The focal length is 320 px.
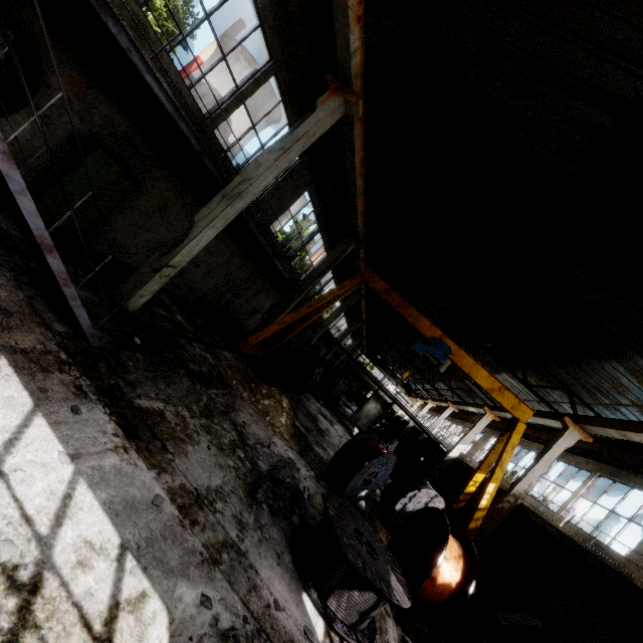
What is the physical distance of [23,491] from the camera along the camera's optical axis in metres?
2.88

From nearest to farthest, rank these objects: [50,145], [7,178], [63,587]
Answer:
[63,587]
[7,178]
[50,145]

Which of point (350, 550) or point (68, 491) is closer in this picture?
point (68, 491)

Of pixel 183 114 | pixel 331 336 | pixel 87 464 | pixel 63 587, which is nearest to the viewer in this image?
pixel 63 587

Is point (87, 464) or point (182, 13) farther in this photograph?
point (182, 13)

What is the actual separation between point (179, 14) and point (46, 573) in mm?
19620

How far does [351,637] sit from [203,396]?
519 centimetres

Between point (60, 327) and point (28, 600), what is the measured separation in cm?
412

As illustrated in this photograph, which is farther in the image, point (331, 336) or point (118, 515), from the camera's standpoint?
point (331, 336)

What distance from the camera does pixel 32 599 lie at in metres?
2.36

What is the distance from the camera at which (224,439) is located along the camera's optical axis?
6.72 meters

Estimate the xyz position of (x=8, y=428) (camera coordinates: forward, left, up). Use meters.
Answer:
(3.23, 3.14, -1.08)

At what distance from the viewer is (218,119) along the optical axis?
932cm

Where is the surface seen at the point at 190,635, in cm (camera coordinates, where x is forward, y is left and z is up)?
(305, 124, -298)

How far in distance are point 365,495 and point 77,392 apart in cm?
871

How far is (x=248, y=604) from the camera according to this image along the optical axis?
3.88 metres

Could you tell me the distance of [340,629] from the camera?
475 centimetres

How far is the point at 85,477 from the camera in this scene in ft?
11.4

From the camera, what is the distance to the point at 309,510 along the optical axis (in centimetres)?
726

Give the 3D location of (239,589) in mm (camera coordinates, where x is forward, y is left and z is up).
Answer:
(3945, 1005, -3286)

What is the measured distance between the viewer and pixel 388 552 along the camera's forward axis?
6.32 meters

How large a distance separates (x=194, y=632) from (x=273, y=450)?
5.14 m

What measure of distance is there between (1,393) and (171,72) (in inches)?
309
